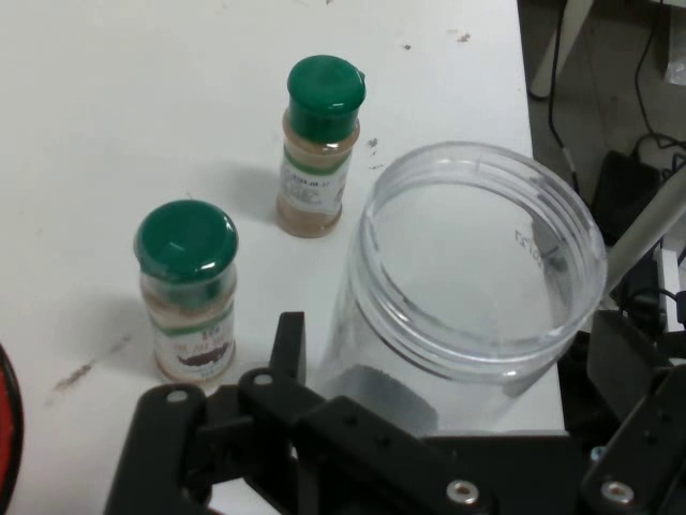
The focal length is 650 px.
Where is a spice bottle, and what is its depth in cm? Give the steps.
Position in the image: (325, 85)
Endpoints: (284, 142), (352, 151)
Span in the image = sqrt((352 - 284)**2 + (151 - 142)**2) = 69 px
Real span ~ 3.4 cm
Distance from the camera = focal length * real span / span in the image = 650 * 3.4 / 69 = 32.0 cm
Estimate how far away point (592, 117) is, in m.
1.26
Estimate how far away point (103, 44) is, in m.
0.43
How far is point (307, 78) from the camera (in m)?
0.29
